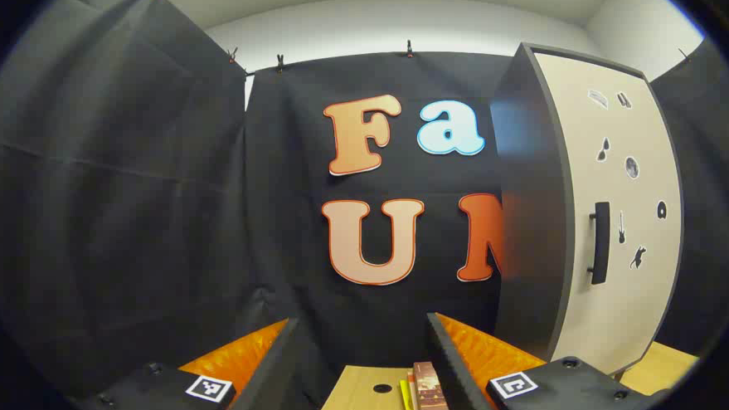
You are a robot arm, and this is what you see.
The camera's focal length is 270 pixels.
Camera-to-point <221, 63> range? [cm]
That's 77.4 centimetres.
I want to know how far point <513, 276> is from the camera. [cm]
Maybe 59.6 centimetres.
Which is closer: point <303, 261>, point <437, 353>?
Point <437, 353> is nearer.
What's the z-distance of point <494, 383> from the camera? [cm]
It's 6.8 centimetres away.
how far is point <494, 383> from point <221, 63> in real life
[cm]
Looks like 115.2 centimetres.
Q: distance between point <303, 261> and point <437, 353>? [cm]
Straight line: 90.3 centimetres.
From the camera, how far is point <507, 363>? [cm]
It's roughly 8.1 centimetres from the lens.
the depth at point <329, 314>? [cm]
The camera is 93.5 centimetres from point <329, 314>.
